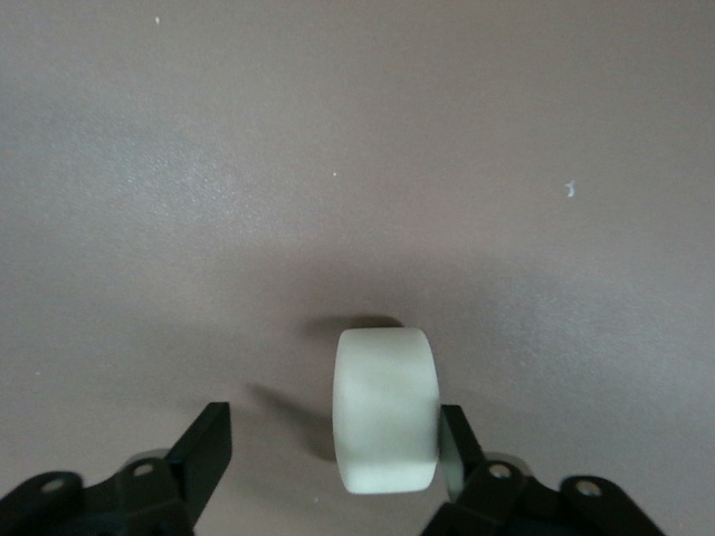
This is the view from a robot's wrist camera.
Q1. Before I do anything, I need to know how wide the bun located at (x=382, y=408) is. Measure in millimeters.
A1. 36 millimetres.

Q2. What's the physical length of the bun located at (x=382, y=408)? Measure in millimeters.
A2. 57 millimetres.

